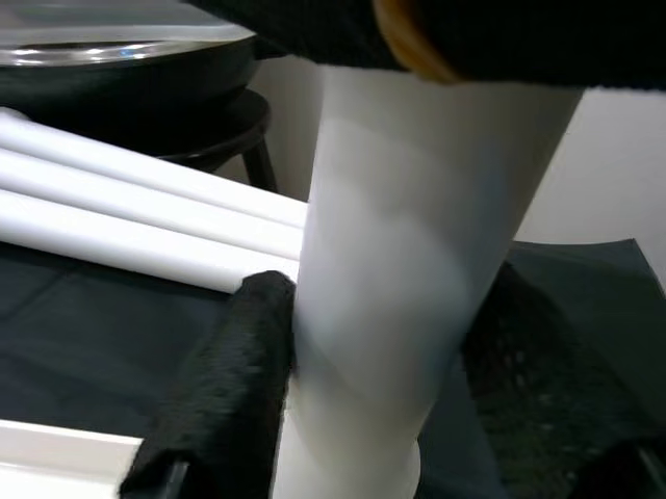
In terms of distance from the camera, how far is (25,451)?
16.2 centimetres

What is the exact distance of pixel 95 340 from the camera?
0.23 m

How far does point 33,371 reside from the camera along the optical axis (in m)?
0.22

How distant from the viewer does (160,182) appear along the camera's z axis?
0.31 m

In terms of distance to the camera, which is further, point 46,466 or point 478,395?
point 46,466

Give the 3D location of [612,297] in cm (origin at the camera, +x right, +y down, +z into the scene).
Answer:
(20.4, 3.8, 31.0)

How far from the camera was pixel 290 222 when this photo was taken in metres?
0.29

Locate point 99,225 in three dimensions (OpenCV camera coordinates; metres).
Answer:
(-0.147, -0.013, 0.265)

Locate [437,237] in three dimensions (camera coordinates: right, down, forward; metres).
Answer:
(0.015, -0.001, 0.061)

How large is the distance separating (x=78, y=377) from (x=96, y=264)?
3.40 inches

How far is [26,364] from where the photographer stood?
219 millimetres

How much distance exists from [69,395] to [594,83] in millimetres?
245

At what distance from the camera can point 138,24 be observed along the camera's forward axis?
0.39 meters

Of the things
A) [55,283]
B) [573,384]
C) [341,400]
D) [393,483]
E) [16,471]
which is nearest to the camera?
[573,384]

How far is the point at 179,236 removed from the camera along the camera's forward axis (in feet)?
0.87

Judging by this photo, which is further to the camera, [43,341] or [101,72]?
[101,72]

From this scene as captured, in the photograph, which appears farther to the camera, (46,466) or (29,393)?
(29,393)

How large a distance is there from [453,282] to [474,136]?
0.02 meters

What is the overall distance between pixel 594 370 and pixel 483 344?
0.72 inches

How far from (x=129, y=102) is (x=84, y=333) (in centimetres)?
24.8

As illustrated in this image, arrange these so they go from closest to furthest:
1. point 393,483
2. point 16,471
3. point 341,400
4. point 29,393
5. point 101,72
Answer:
point 341,400 → point 393,483 → point 16,471 → point 29,393 → point 101,72

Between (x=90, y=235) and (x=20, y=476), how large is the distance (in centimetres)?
14.2

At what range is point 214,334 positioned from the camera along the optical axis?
70mm
